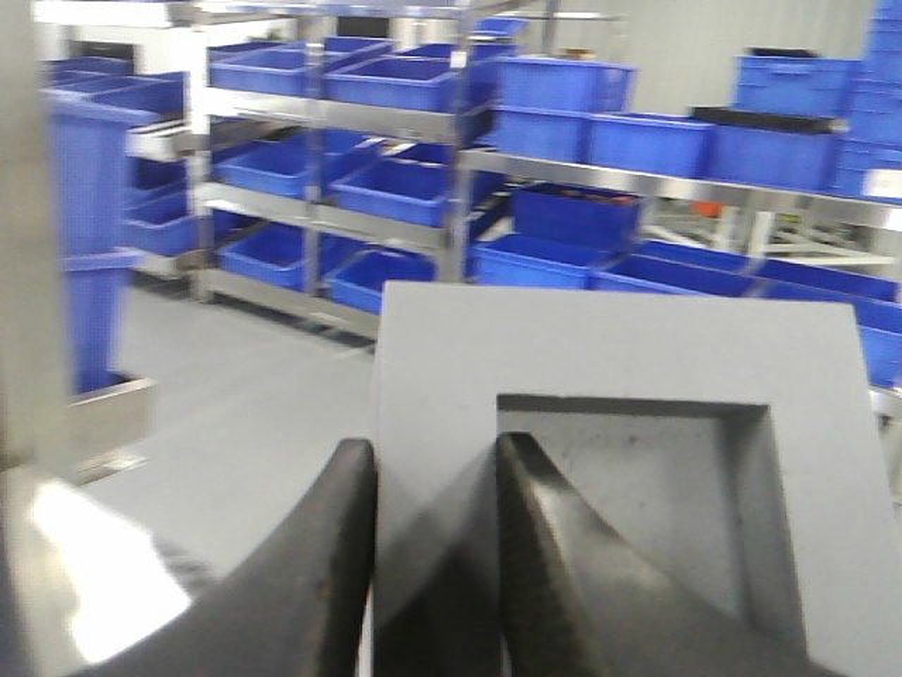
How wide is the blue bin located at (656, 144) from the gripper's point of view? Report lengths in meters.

~0.17 m

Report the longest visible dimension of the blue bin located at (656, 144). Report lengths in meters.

~0.36 m

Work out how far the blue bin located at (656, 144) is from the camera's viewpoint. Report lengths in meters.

~2.12 m

